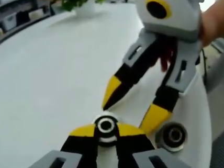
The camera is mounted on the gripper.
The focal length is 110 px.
[request] Camera distance of the spot at (11, 62)? Round it. Spell it out.
[reply] twenty-eight centimetres
[request] Which one is closer to the lens, the spot at (108, 154) or the spot at (138, 22), in this image?
[reply] the spot at (108, 154)
[request] Of the two, the spot at (101, 29) and the spot at (63, 48), which one is farther back?
[reply] the spot at (101, 29)
[request] Checking: how far is the spot at (63, 52) from my camera right now? Round it. Spell it out.
[reply] twenty-nine centimetres
[request] Tell me the distance from the viewpoint to the spot at (165, 32). Round it. Spell it out.
[reply] eleven centimetres
[request] What is the true 3D distance from the spot at (108, 154) to the spot at (11, 62)? Round it. Spell it out.
[reply] forty-three centimetres
[request] Checking: how far is the spot at (63, 48) from the spot at (138, 22)? Round it. Spell it out.
[reply] forty centimetres
